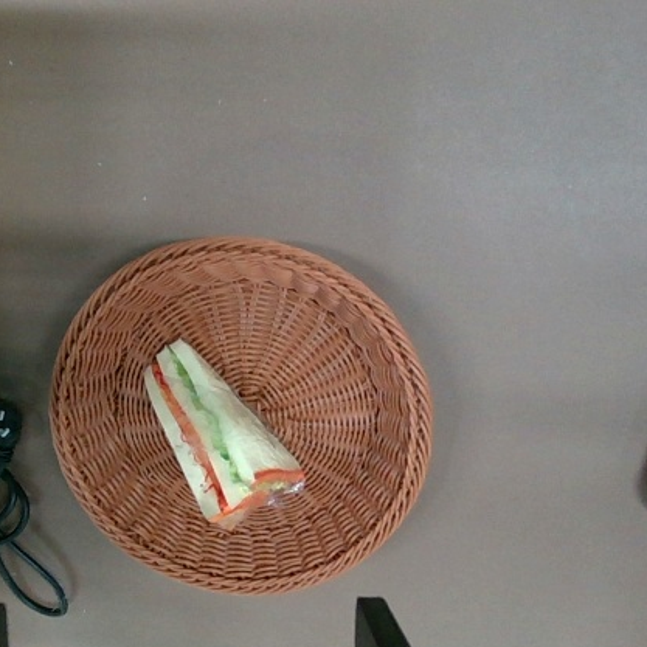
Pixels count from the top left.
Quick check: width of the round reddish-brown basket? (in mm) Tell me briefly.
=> Around 292 mm, I'd say.
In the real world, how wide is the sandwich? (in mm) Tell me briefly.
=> Close to 64 mm.
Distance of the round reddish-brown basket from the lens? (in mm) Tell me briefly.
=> 482 mm, roughly.
